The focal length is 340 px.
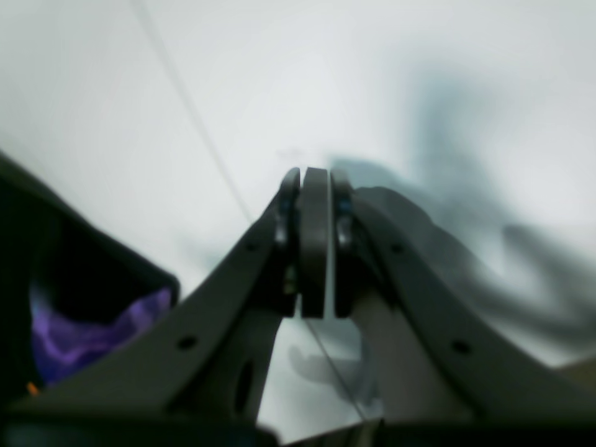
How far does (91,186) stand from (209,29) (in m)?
0.120

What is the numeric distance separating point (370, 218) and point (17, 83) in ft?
0.835

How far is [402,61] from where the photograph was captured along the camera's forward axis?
128mm

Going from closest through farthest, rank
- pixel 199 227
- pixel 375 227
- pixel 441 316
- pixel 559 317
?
pixel 441 316 → pixel 375 227 → pixel 559 317 → pixel 199 227

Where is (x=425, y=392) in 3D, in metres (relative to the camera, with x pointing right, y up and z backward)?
(0.023, -0.030, -0.059)

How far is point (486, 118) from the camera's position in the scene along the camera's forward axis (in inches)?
4.71

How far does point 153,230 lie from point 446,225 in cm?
15.6

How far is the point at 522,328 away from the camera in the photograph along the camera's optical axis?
12.7 cm

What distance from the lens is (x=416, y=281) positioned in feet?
0.236

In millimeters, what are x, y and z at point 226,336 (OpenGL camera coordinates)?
(-13, -20, -62)

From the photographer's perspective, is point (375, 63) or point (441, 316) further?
point (375, 63)

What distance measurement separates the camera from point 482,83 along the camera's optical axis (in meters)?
0.118

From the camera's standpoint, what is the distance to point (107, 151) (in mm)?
204

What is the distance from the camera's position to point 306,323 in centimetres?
16.8

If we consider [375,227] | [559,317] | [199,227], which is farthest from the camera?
[199,227]

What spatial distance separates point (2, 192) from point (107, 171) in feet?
0.314

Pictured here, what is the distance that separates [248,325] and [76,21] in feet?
0.705

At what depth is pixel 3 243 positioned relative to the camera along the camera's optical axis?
0.249 metres

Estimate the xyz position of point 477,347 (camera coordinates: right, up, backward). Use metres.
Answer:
(0.031, -0.021, -0.056)

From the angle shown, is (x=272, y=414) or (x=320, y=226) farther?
(x=272, y=414)

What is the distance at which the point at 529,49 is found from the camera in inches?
4.35

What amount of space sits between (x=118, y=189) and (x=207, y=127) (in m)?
0.073

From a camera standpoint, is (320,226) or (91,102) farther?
(91,102)
